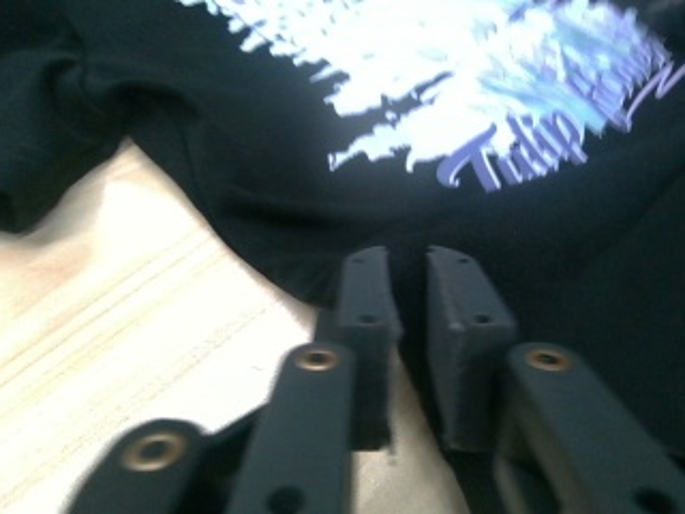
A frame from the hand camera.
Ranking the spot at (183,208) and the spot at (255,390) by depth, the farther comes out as the spot at (183,208).
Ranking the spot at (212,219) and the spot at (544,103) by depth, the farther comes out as the spot at (544,103).
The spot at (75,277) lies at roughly 14.2 cm from the camera.
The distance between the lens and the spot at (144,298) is 14.0 cm.
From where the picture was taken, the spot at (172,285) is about 14.4 cm away.
